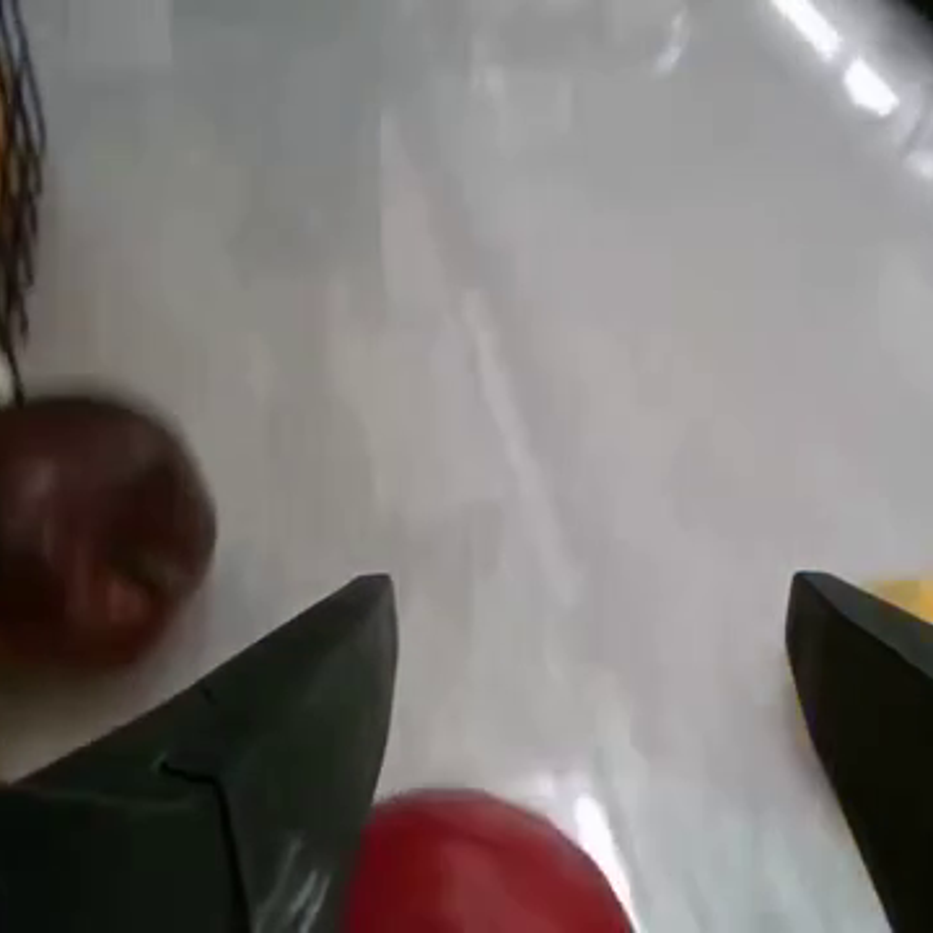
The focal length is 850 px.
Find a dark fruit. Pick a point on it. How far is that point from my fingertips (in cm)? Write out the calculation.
Where the fingertips would meet: at (599, 618), depth ≈ 10.9 cm
Dark fruit: at (34, 514), depth ≈ 17.9 cm
Forward = object depth − fingertip depth = 17.9 − 10.9 = 7.0 cm
Right of the fingertips ≈ -11.3 cm
Down from the fingertips ≈ -1.0 cm
Straight-line distance = √(forward² + right² + down²) = √(7.0² + (-11.3)² + (-1.0)²) = 13.3 cm
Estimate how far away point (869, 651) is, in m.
0.085
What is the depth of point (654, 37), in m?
0.439
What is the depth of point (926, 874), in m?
0.076
